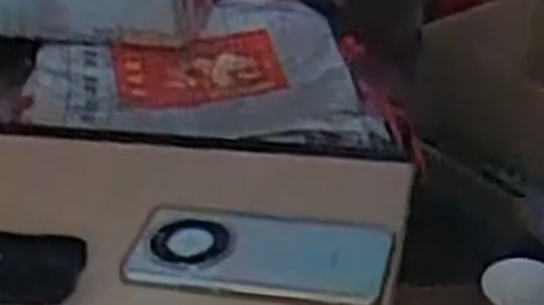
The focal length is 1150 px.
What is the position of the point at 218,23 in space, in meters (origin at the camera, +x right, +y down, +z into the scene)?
(-0.063, -0.154, 1.372)

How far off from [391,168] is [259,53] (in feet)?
1.615

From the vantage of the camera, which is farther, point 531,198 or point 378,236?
point 531,198

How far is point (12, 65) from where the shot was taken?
1354mm

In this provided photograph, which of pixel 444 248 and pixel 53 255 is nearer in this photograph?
pixel 53 255

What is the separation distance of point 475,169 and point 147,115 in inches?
25.87

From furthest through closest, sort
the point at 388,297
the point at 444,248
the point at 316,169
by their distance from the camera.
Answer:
the point at 444,248 → the point at 316,169 → the point at 388,297

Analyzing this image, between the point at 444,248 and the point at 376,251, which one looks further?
the point at 444,248

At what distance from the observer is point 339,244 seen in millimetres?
729

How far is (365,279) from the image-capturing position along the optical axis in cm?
70.7

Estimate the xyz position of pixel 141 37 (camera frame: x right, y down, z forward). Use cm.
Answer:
(-14.9, -13.2, 133.0)

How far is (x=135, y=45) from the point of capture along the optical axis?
131.6 centimetres

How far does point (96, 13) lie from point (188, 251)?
626 mm

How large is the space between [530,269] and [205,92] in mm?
459

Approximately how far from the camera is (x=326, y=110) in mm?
1225

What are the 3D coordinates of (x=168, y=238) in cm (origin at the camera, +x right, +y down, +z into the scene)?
(-6.6, 5.6, 75.3)

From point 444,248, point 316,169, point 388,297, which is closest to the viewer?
point 388,297

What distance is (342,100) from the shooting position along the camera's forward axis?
48.92 inches

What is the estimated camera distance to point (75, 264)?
728 millimetres

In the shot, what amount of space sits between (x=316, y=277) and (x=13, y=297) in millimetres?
183

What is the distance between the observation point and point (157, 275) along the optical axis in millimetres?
726

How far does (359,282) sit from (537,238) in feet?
3.407

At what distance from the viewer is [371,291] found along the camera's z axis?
2.308ft
